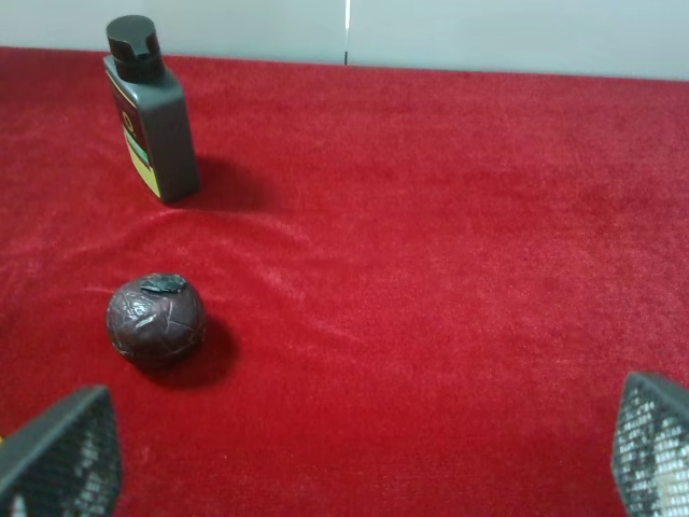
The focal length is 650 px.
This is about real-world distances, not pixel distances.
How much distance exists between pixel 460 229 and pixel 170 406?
0.253 metres

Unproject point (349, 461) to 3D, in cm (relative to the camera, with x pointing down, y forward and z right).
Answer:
(11.7, 38.4, 0.4)

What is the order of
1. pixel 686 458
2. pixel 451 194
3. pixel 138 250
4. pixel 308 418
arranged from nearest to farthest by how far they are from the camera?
pixel 686 458
pixel 308 418
pixel 138 250
pixel 451 194

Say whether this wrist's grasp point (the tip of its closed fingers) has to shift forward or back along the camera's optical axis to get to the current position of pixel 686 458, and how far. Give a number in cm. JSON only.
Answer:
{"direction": "back", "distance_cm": 2.2}

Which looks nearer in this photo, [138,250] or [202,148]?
[138,250]

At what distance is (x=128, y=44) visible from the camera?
1.351ft

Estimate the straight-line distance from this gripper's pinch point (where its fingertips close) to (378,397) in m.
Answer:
0.298

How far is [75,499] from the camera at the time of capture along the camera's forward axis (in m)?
0.102

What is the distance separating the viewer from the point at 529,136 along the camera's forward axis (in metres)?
0.589

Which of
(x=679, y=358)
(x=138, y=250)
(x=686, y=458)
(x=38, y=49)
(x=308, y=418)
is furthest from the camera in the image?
(x=38, y=49)

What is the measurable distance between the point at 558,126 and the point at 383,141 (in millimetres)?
163

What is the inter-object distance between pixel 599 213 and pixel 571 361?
150mm

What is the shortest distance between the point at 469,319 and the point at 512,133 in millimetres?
218

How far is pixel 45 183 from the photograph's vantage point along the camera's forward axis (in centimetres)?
52.5

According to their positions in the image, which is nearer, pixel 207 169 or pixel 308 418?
pixel 308 418

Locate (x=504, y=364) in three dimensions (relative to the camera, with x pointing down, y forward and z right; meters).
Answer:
(0.068, 0.431, 0.107)

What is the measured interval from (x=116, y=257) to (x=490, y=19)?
425 millimetres

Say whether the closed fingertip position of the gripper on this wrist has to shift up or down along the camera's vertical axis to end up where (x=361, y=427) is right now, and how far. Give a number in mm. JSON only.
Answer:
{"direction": "down", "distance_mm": 70}

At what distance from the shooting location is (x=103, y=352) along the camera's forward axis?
1.397 ft

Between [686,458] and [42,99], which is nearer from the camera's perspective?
[686,458]

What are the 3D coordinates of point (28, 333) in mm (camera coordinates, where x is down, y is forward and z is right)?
(47, 434, -207)

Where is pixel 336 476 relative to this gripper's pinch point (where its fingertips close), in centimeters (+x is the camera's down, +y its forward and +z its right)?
(9.4, 25.8, -0.8)

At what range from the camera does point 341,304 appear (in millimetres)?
458

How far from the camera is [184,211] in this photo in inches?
20.12

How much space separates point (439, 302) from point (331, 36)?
0.337 m

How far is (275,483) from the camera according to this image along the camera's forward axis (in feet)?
1.228

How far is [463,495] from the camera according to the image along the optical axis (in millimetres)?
373
